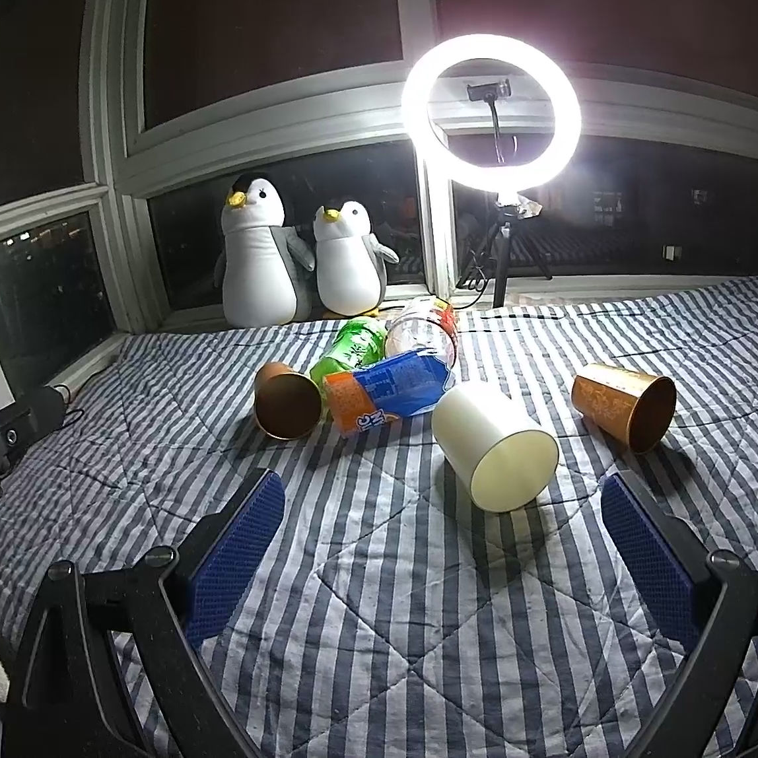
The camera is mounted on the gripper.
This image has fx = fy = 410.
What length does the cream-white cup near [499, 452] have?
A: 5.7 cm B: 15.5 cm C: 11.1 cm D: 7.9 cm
C
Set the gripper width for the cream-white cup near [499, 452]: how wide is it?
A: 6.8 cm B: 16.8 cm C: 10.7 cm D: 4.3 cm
A
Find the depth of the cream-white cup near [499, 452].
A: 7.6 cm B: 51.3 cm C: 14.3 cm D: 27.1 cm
D
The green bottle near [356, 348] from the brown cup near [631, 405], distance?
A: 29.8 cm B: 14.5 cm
A
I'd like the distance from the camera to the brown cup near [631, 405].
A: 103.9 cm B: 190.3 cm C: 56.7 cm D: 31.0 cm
D
